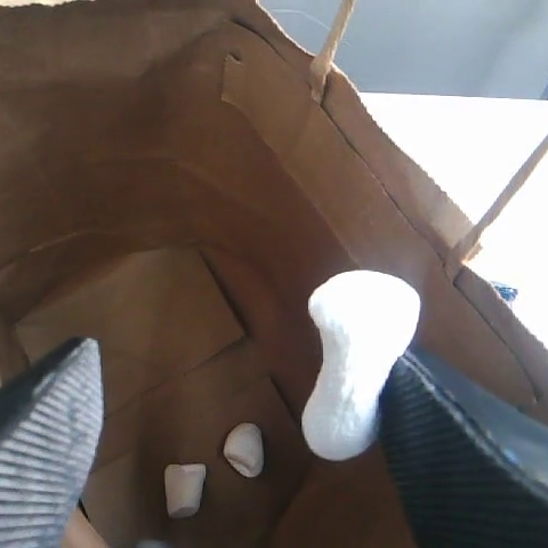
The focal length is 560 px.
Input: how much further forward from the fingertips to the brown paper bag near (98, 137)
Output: That'd be 17.4 cm.
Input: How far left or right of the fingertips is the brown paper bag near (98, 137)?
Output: Best guess: 6.4 cm left.
